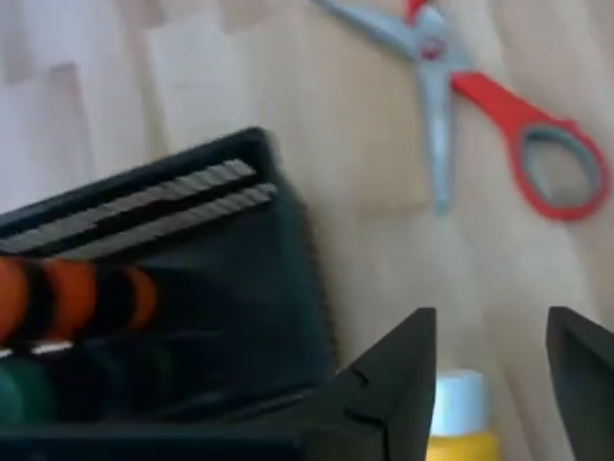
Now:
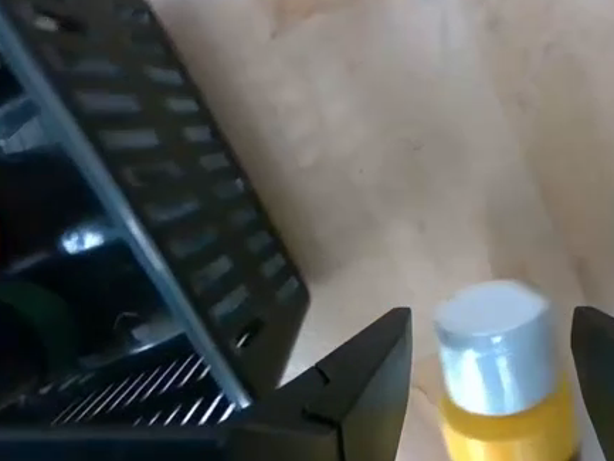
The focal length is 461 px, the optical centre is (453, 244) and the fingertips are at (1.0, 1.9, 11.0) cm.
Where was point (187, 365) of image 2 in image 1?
[255, 405]
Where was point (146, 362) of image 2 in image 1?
[217, 408]
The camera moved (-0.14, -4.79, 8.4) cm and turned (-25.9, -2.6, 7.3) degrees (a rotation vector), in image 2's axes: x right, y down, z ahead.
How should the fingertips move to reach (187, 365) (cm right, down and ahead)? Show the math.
Match in image 1: (255, 405)
Lens distortion: small
Corrected for the turn = (255, 405) rotated by (25.9, 2.6, -7.3) degrees = (298, 211)
Shift in y = 211 − 365 = -154 px
Pixels from centre = 211 − 244 = -33 px
Depth = (focal length × move down − pixels from centre × move ahead) ÷ shift = (461 × (-4.79) − (-33) × 8.4) ÷ (-154) = (-2208.19 − (-277.2)) ÷ (-154) = -1930.99 ÷ (-154) = 12.5 cm
Right of the camera = (x − centre x) × depth ÷ focal length = (187 − 453) × 12.5 ÷ 461 = -7.2 cm
Down from the camera = (y − centre y) × depth ÷ focal length = (365 − 244) × 12.5 ÷ 461 = 3.3 cm
From the fingertips = (right, down, depth) − fingertips = (-7.2, 3.3, 12.5) − (1.0, 1.9, 11.0) = (-8.2, 1.4, 1.5) cm
Would closing now pinch that exact spot? no
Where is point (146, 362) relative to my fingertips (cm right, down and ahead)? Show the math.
Match in image 1: (217, 408)
Lens distortion: small
Corrected for the turn = (217, 408) rotated by (25.9, 2.6, -7.3) degrees = (265, 217)
Shift in y = 217 − 362 = -145 px
Pixels from centre = 217 − 244 = -27 px
Depth = (focal length × move down − pixels from centre × move ahead) ÷ shift = (461 × (-4.79) − (-27) × 8.4) ÷ (-145) = (-2208.19 − (-226.8)) ÷ (-145) = -1981.39 ÷ (-145) = 13.7 cm
Right of the camera ≈ -9.3 cm
Down from the camera ≈ 3.6 cm
From the fingertips = (right, down, depth) − fingertips = (-9.3, 3.6, 13.7) − (1.0, 1.9, 11.0) = (-10.3, 1.7, 2.7) cm
Would closing now pinch that exact spot? no
